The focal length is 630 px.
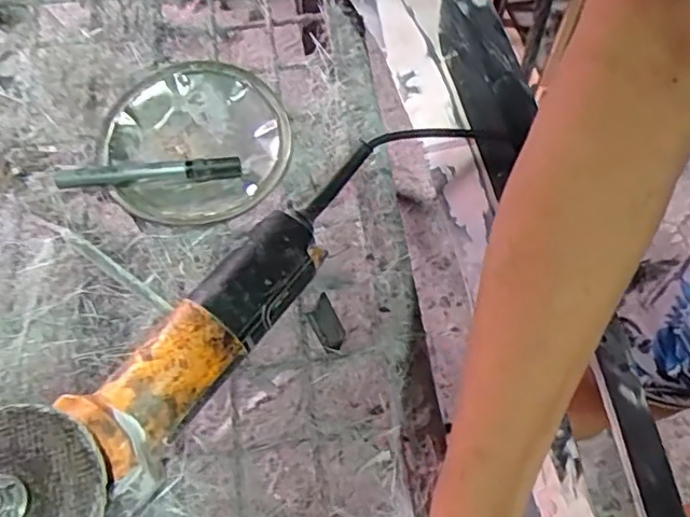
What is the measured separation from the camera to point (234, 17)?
1.973ft

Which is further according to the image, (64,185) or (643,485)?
(64,185)

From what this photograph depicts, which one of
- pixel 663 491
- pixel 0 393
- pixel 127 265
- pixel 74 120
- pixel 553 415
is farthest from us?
pixel 74 120

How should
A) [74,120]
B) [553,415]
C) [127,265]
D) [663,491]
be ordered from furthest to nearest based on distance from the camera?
1. [74,120]
2. [127,265]
3. [663,491]
4. [553,415]

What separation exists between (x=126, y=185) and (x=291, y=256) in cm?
16.7

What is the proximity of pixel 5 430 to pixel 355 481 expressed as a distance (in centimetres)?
20.8

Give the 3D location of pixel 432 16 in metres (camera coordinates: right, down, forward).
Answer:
(0.072, -0.198, 0.517)

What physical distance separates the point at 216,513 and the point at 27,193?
29.2 centimetres

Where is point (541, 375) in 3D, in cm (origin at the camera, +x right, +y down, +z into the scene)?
(8.9, 5.3, 28.7)

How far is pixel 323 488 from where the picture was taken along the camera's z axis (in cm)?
40.8

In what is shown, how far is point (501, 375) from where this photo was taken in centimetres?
28.7

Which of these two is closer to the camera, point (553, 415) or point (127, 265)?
point (553, 415)

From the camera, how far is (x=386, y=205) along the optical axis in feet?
1.630

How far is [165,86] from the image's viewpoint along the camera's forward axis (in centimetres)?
52.6

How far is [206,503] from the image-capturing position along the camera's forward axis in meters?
0.409

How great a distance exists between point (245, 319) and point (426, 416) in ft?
0.454

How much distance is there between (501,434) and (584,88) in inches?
6.11

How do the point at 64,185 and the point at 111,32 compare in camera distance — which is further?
the point at 111,32

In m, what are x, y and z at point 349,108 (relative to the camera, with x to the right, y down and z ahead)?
(0.004, -0.128, 0.538)

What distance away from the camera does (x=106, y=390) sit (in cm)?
37.9

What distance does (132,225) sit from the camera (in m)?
0.488

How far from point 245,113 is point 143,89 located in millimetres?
87

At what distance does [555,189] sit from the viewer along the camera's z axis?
0.269 meters
